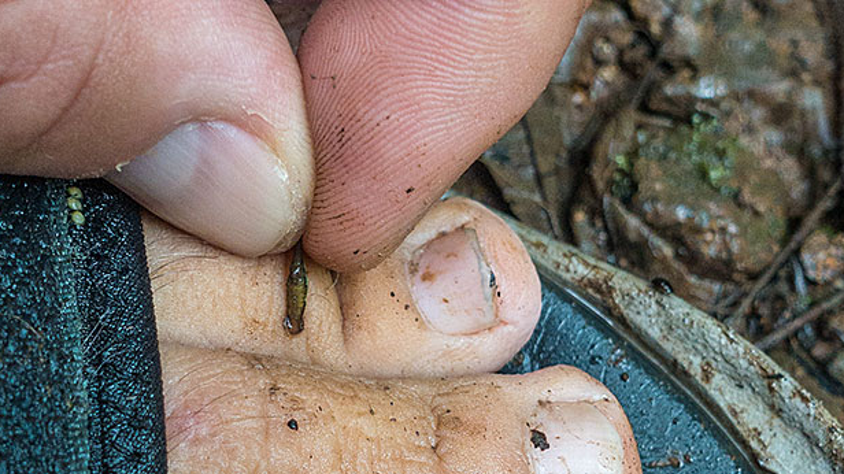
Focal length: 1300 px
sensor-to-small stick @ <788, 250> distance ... 138 millimeters
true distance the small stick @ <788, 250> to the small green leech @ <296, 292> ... 63 millimeters
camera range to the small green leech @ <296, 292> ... 95 millimeters
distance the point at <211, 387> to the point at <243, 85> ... 20 millimeters
